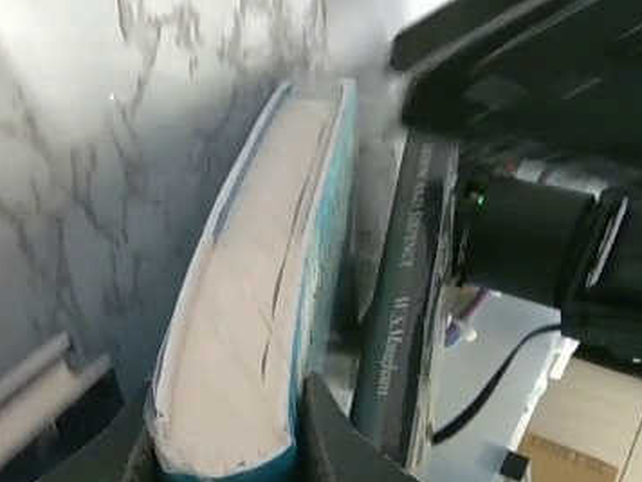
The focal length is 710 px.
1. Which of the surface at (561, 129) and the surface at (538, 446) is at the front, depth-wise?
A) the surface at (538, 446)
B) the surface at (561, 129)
B
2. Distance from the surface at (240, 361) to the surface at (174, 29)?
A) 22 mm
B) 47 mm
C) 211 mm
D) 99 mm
D
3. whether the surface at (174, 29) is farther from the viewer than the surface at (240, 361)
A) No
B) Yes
B
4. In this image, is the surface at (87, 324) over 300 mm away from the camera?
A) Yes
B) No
B
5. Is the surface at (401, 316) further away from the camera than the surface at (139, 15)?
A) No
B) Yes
B
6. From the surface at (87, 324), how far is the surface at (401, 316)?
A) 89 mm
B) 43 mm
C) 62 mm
A
